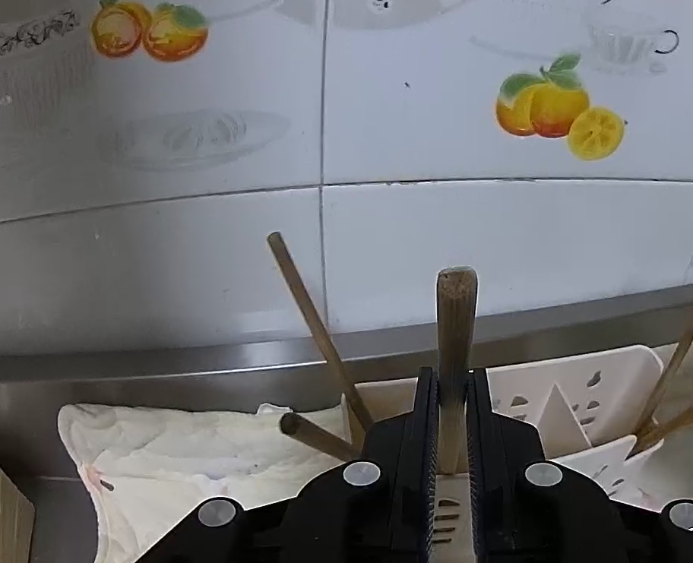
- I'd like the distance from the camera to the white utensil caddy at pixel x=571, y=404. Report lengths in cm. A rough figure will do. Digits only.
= 27
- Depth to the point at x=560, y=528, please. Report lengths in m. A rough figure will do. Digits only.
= 0.06
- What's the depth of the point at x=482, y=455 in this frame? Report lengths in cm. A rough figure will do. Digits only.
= 8
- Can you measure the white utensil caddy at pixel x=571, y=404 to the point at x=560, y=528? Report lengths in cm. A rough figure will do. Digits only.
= 24
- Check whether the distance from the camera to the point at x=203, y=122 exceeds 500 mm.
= Nope
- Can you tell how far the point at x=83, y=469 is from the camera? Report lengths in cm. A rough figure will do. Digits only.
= 30
